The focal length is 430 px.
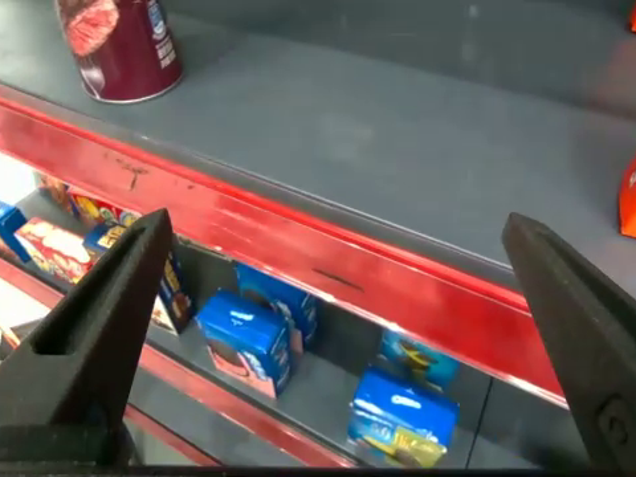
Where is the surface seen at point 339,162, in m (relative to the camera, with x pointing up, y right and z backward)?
(0.040, 0.011, -0.230)

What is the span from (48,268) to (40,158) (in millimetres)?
474

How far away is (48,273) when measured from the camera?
0.702 metres

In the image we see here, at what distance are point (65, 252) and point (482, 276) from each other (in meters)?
0.605

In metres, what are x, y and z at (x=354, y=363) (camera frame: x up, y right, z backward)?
(-0.169, 0.049, -0.585)

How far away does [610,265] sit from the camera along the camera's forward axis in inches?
7.22

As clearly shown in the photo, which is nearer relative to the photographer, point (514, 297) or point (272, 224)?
point (514, 297)

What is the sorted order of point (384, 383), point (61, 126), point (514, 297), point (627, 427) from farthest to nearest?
point (384, 383) > point (61, 126) > point (514, 297) > point (627, 427)

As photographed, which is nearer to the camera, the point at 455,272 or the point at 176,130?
the point at 455,272

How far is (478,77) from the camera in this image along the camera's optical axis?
0.914ft

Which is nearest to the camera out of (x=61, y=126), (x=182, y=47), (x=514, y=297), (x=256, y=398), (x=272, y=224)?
(x=514, y=297)

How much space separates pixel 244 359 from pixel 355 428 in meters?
0.147

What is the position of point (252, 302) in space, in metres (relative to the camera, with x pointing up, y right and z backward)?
(-0.074, -0.076, -0.500)

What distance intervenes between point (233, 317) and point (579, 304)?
0.435 m

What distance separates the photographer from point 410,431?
412 millimetres

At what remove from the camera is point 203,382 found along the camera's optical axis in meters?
0.589

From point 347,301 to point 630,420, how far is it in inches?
5.75

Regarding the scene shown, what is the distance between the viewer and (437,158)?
0.754ft

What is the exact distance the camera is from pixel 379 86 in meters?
0.275

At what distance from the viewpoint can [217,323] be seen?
487 mm

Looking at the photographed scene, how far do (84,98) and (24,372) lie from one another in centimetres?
25.4

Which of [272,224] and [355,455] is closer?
[272,224]

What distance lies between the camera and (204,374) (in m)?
0.587
